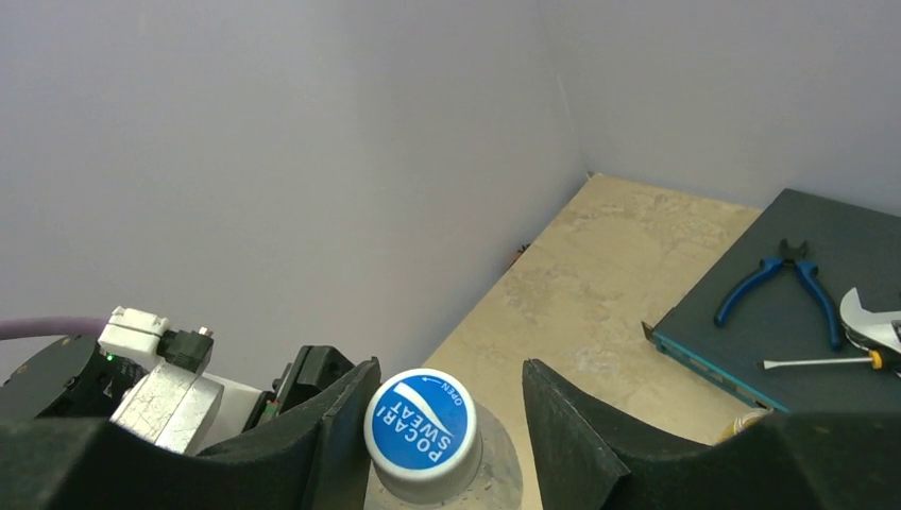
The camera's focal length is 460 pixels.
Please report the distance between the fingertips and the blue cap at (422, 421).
Approximately 3 cm.

